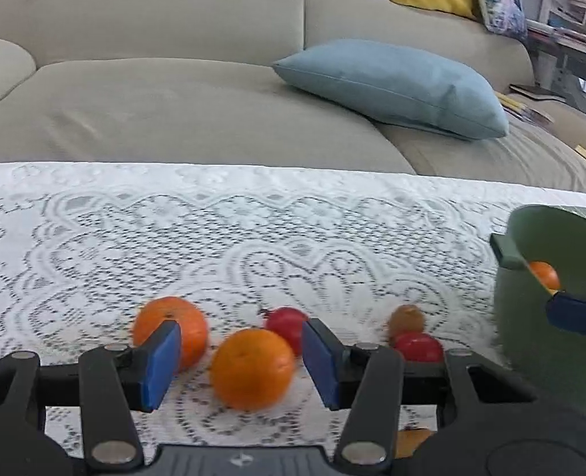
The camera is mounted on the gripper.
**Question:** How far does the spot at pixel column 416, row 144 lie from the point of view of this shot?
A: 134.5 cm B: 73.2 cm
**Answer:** B

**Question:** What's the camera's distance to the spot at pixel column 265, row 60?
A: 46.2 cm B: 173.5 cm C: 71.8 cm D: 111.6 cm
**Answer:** D

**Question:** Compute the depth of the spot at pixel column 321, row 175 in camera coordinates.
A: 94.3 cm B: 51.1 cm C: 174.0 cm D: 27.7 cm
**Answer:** B

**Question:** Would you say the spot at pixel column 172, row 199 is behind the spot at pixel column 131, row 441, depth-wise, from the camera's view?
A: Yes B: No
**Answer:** A

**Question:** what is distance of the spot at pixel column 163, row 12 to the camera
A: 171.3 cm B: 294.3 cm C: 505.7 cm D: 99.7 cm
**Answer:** D

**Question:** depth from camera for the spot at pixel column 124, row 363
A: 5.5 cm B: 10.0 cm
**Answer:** B

